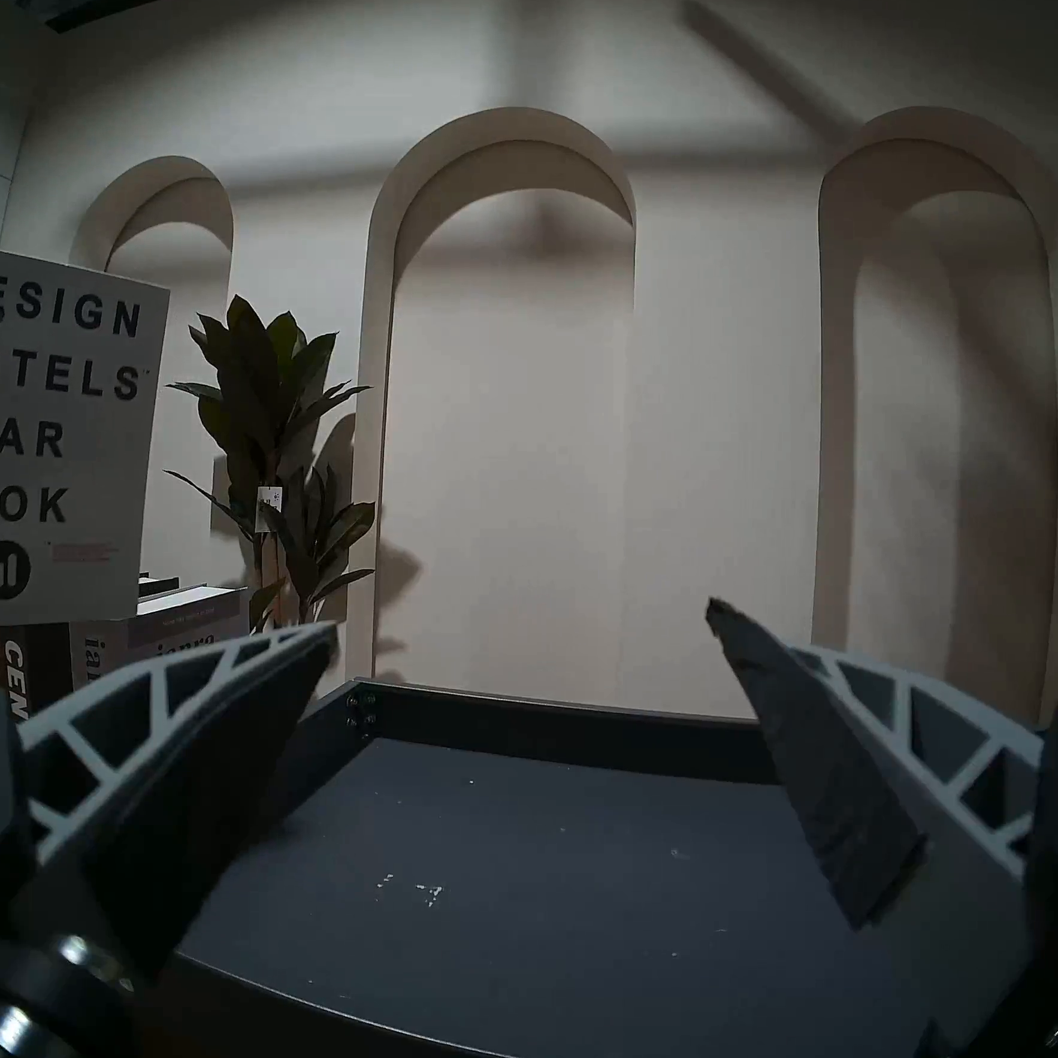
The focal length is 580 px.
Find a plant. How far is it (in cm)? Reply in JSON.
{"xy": [268, 402], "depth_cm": 149.9}
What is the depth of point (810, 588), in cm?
145.5
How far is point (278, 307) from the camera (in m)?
1.760
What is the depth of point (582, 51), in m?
1.619
